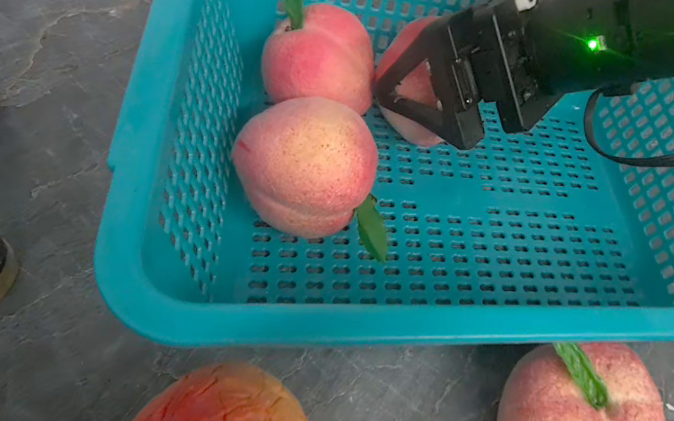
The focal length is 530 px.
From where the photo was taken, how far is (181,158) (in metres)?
0.252

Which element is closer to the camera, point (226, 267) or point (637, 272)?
point (226, 267)

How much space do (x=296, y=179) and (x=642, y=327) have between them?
0.562 feet

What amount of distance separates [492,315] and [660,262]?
21.2 centimetres

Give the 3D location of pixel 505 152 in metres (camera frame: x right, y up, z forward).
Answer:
(0.130, 0.041, 0.389)

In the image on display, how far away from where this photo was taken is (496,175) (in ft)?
1.237

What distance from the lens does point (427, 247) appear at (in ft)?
1.108

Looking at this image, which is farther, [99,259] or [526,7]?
[526,7]

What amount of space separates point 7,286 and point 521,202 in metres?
0.298

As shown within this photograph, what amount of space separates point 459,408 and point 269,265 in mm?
128

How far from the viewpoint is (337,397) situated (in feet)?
0.951

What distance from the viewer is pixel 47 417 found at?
27.2cm

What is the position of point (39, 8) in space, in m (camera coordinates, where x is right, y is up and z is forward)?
(-0.197, 0.131, 0.394)

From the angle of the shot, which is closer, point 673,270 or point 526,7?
point 526,7

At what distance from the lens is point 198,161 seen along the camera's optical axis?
277 mm

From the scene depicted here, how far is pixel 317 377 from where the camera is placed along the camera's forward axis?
0.963ft

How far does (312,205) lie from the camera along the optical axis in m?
0.281

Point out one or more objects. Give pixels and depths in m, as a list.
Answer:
- teal basket [461, 328]: 0.201 m
